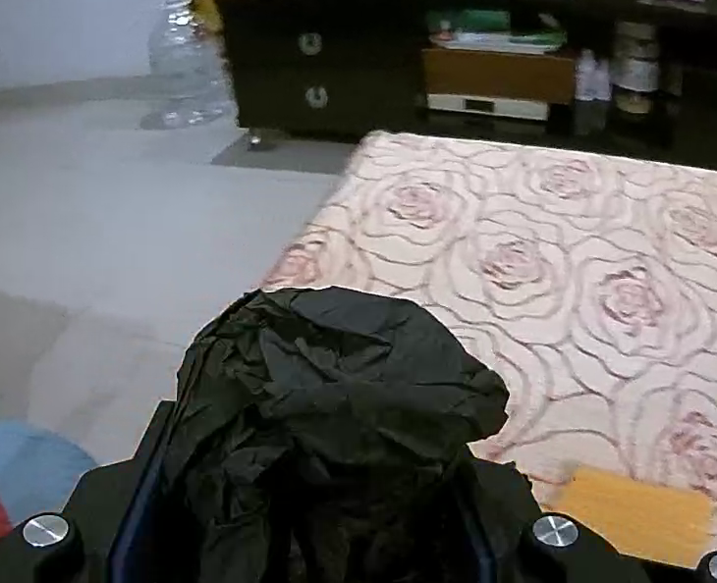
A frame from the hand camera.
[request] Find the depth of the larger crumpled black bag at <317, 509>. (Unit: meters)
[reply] approximately 0.090 m
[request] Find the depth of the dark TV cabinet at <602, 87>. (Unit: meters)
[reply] approximately 1.406 m
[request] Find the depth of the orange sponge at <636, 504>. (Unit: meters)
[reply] approximately 0.260 m
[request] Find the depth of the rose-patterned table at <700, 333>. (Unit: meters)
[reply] approximately 0.375 m
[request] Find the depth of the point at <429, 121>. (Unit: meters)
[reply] approximately 1.427 m
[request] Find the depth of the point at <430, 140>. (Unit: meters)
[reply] approximately 0.643 m
